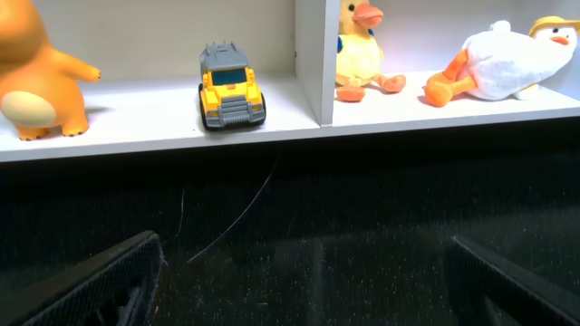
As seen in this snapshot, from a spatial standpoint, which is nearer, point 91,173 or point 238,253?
point 238,253

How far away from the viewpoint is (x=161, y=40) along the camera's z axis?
40.0 cm

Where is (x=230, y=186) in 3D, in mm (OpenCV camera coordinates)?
(-67, 28, 371)

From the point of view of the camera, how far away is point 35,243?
0.30 m

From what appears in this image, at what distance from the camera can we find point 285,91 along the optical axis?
36.6 cm

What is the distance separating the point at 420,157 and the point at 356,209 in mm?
152

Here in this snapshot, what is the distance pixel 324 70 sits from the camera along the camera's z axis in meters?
0.27

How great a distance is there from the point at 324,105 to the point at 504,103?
214mm

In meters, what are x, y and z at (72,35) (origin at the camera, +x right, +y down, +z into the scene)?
(-0.281, -0.170, 0.387)

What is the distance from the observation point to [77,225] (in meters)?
0.32

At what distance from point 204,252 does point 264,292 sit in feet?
0.24

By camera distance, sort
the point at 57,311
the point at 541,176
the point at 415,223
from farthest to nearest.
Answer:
the point at 541,176 → the point at 415,223 → the point at 57,311

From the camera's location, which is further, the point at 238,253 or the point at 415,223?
the point at 415,223

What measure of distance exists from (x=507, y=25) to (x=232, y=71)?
12.43 inches

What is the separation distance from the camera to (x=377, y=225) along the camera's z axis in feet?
1.01

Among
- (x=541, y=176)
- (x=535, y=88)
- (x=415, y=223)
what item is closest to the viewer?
(x=415, y=223)

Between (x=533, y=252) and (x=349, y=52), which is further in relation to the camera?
(x=349, y=52)

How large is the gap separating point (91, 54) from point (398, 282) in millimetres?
468

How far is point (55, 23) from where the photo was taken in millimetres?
378

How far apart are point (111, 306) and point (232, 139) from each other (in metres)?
0.22

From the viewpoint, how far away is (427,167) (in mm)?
390

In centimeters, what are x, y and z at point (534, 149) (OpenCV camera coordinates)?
(36.0, -2.0, 41.8)

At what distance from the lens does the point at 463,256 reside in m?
0.09
